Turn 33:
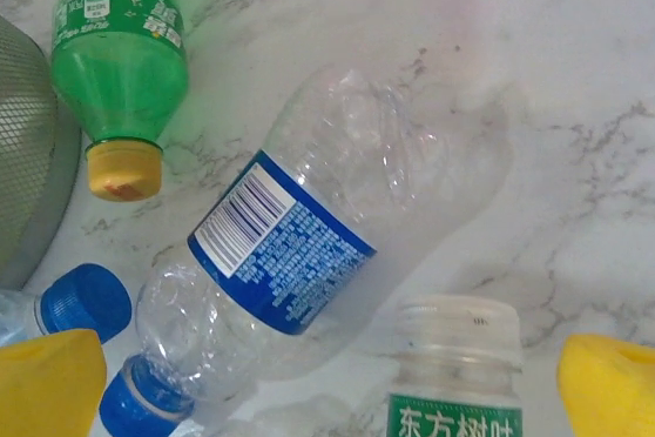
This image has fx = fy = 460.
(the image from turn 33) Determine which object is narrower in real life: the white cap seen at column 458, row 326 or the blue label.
the white cap
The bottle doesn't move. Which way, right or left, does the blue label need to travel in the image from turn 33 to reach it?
left
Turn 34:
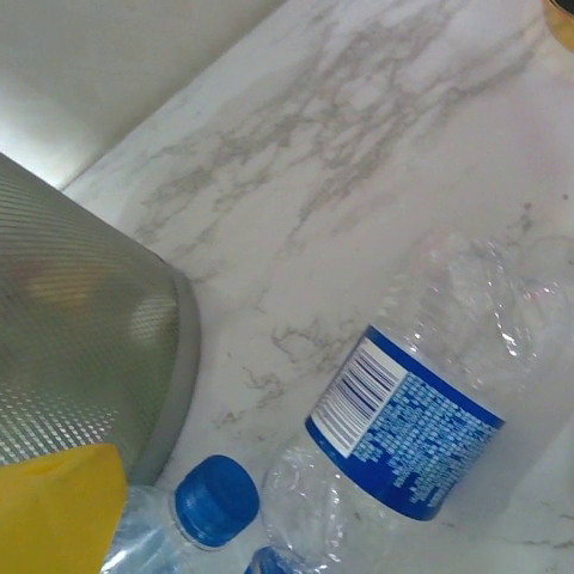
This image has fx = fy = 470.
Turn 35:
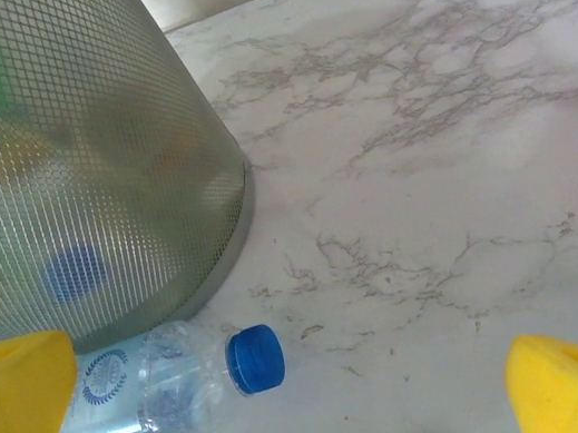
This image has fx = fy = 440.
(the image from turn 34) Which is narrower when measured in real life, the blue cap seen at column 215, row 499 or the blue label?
the blue cap
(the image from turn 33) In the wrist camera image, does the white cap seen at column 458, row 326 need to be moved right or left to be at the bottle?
left
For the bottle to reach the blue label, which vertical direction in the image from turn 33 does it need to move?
down
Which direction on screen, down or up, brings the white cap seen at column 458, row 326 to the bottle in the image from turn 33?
up
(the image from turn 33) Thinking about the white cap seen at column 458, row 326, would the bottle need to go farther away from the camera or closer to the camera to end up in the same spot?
closer
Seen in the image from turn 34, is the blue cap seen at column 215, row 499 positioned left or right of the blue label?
left
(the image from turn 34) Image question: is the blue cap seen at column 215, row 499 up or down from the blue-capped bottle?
down
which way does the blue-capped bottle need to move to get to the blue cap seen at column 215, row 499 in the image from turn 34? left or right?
left
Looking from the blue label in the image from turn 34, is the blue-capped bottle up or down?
up
